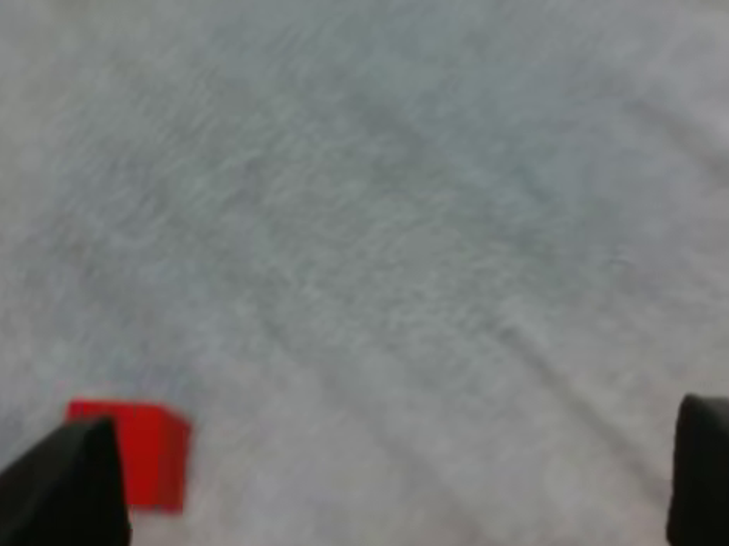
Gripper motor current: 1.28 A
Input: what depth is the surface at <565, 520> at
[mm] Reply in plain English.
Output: From the lens, the surface at <565, 520> is about 377 mm away.
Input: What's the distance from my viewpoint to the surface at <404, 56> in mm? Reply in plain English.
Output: The surface at <404, 56> lies at roughly 463 mm from the camera.
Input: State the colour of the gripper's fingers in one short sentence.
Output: The gripper's fingers are black.
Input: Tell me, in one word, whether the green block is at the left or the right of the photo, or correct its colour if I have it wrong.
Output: Red
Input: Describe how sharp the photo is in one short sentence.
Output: The photo is soft and blurry.
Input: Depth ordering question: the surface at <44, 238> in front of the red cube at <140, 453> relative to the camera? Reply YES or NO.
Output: NO.
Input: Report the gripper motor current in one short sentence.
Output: The gripper motor current is 1.28 A.
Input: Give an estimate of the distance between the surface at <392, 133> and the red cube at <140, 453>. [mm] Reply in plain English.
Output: The estimated distance from the red cube at <140, 453> to the surface at <392, 133> is 188 mm.
